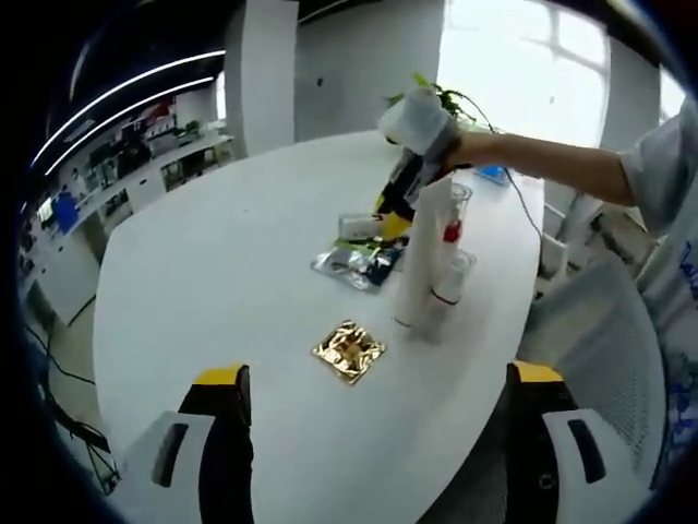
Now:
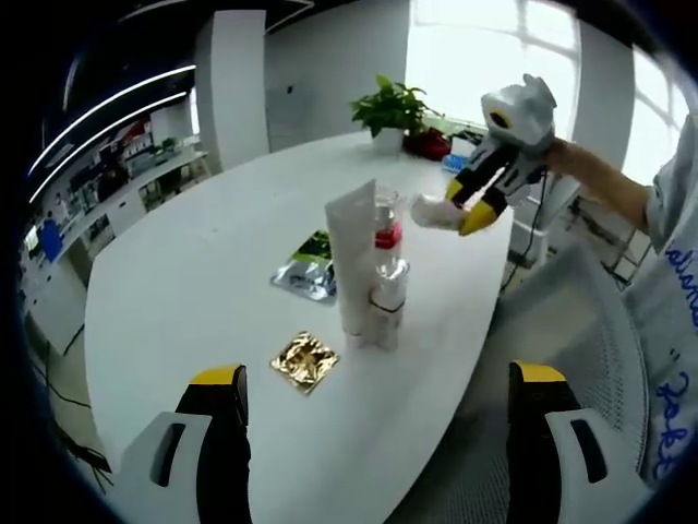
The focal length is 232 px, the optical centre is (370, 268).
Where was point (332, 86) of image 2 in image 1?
[362, 82]
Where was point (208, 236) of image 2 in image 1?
[240, 217]
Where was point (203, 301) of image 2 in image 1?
[235, 282]
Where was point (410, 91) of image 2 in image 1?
[446, 92]
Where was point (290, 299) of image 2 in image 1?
[333, 287]
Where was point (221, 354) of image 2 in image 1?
[255, 338]
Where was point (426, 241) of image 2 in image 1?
[466, 241]
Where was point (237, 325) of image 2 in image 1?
[274, 309]
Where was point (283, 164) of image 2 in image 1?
[315, 153]
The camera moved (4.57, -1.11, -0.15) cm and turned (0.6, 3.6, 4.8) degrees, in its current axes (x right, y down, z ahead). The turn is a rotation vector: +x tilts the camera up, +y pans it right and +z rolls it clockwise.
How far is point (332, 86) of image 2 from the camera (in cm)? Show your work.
Match in image 1: (362, 82)
Lens distortion: too large to triangulate
Depth by eye ~ 202.7 cm
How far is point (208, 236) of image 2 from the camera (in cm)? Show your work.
Match in image 1: (240, 217)
Lens distortion: too large to triangulate
Depth by eye ~ 44.8 cm
